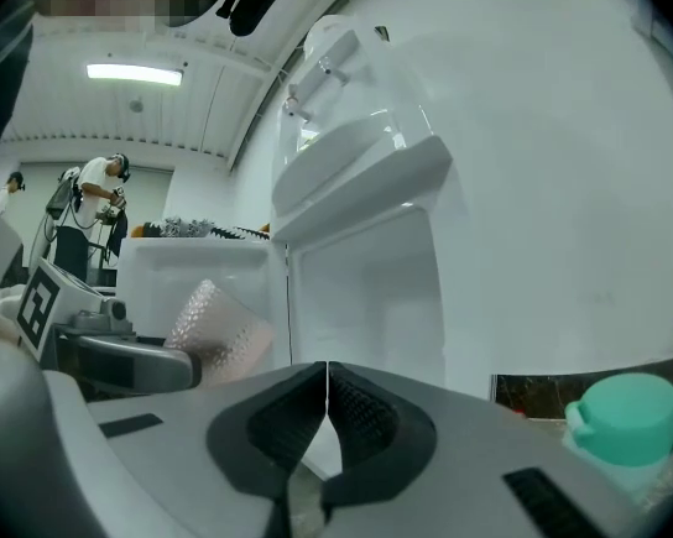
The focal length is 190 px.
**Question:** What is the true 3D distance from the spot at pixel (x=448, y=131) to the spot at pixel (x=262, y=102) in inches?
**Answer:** 110.3 inches

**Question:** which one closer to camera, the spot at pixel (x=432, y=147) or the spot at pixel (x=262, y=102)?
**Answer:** the spot at pixel (x=432, y=147)

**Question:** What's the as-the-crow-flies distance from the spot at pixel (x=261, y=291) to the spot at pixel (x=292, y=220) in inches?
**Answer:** 5.5 inches

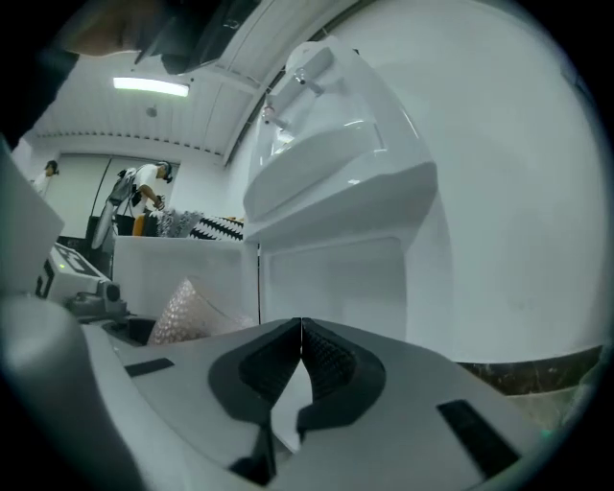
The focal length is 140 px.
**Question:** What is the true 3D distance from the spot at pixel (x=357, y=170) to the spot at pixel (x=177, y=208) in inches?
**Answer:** 129.0 inches

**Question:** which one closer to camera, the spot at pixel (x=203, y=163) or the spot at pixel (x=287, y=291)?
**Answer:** the spot at pixel (x=287, y=291)

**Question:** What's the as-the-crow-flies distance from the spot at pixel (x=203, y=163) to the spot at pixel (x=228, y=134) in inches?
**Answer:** 33.9 inches

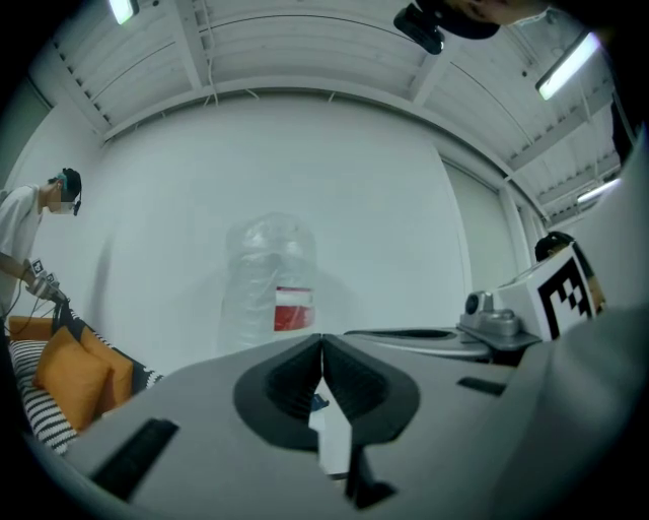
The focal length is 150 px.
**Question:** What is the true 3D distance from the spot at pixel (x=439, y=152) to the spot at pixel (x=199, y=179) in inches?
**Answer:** 82.5 inches

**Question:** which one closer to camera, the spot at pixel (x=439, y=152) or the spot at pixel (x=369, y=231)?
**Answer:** the spot at pixel (x=369, y=231)

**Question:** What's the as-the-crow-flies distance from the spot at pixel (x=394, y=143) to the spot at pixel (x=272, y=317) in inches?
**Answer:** 52.7 inches

